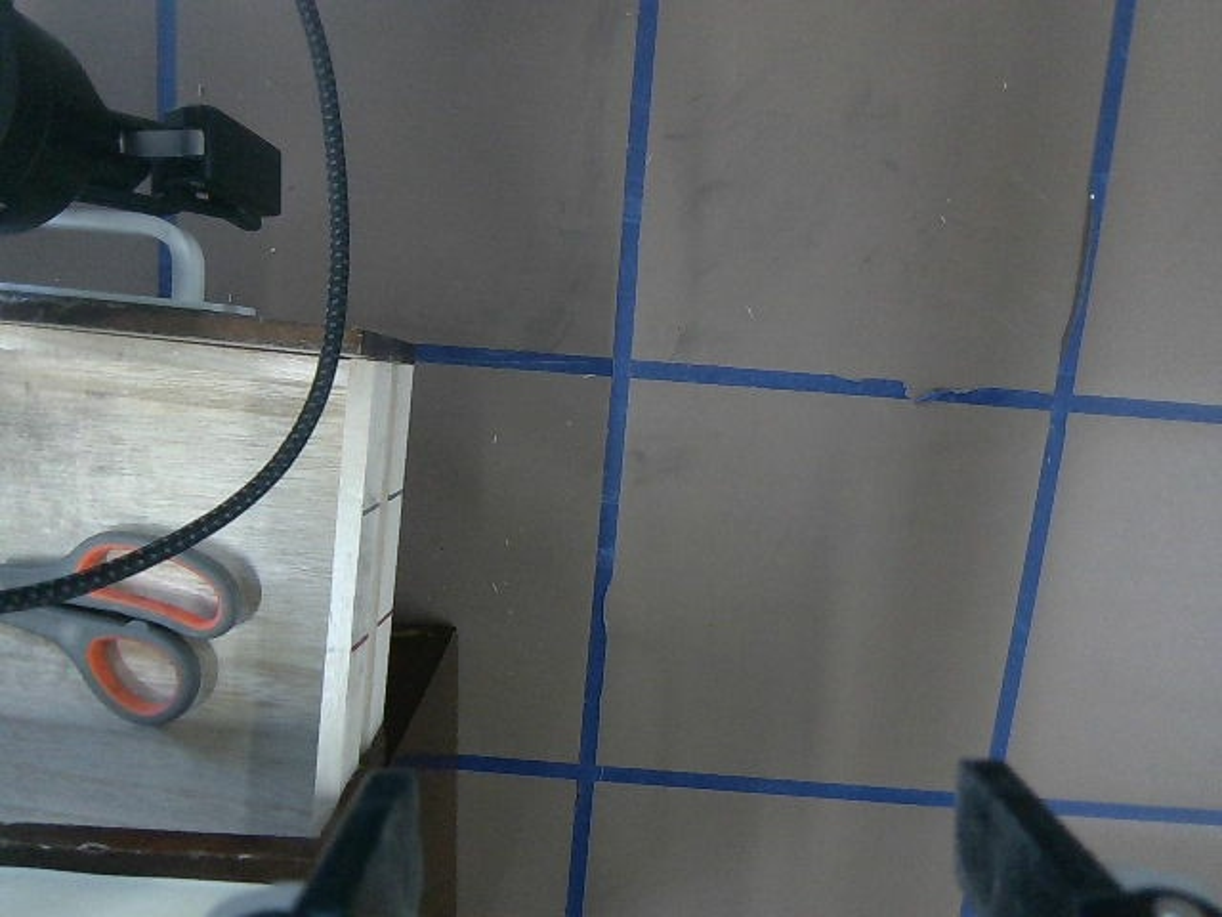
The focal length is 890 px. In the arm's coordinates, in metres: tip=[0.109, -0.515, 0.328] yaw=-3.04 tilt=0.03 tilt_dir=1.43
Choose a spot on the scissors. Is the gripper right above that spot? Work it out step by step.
Scissors: at (128, 635)
Where the gripper would land: (645, 489)
Gap right in the picture: about -0.216 m
Gap up in the picture: about -0.036 m
Picture right, in the arm's axes = (cos(yaw), sin(yaw)) = (cos(-3.04), sin(-3.04)) = (-0.995, -0.101)
Picture up, in the arm's axes = (-sin(yaw), cos(yaw)) = (0.101, -0.995)
Move = gap right * picture right + gap up * picture up = -0.216 * (-0.995, -0.101) + (-0.036) * (0.101, -0.995) = (0.211, 0.058) m
Goal = tip + move = (0.109, -0.515) + (0.211, 0.058) = (0.320, -0.457) m
Distance to move = sqrt(0.211^2 + 0.058^2) = 0.219 m
Lined up (within 0.02 m)? 0.219 >= 0.02, so no
